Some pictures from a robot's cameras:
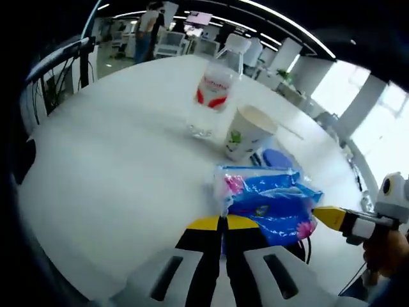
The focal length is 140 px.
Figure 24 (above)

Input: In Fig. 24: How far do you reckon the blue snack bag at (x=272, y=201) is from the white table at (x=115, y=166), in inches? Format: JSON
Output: {"answer_in": 7.9}
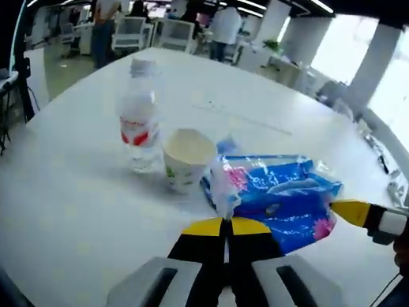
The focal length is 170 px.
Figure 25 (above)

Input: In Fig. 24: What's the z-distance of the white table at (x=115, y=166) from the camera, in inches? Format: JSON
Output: {"answer_in": 5.8}
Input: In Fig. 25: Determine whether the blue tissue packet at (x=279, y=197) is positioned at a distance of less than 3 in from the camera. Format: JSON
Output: {"answer": false}
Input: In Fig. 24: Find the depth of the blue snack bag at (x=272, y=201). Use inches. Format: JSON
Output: {"answer_in": 5.0}
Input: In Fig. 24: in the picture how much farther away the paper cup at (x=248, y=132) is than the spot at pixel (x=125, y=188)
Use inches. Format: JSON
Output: {"answer_in": 2.1}
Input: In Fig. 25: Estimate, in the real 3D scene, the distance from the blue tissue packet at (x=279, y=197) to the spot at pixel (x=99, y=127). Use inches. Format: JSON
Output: {"answer_in": 13.9}
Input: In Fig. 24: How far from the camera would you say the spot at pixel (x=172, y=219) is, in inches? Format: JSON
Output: {"answer_in": 5.5}
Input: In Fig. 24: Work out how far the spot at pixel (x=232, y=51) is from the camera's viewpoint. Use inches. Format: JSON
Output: {"answer_in": 5.5}
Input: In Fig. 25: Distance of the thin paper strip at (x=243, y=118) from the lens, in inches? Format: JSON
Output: {"answer_in": 18.3}
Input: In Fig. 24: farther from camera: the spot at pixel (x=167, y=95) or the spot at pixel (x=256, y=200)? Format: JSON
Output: {"answer": "spot at pixel (x=167, y=95)"}
